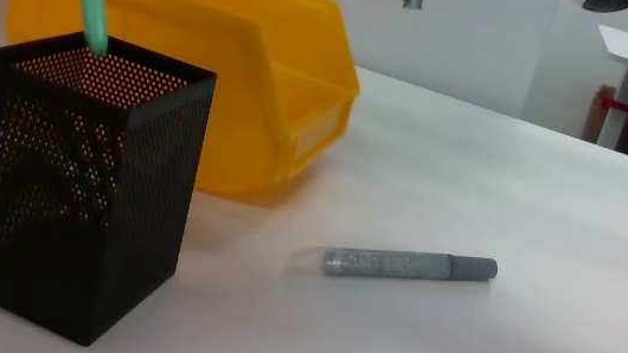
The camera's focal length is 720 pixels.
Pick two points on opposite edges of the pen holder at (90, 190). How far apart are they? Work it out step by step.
True span: about 13.4 cm
Edge pixels: (50, 331), (111, 37)
Span in pixels = sqrt((111 - 50)^2 + (331 - 37)^2) = 300 px
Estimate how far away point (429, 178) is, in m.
0.569
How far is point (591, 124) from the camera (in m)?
2.507
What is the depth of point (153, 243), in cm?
32.9
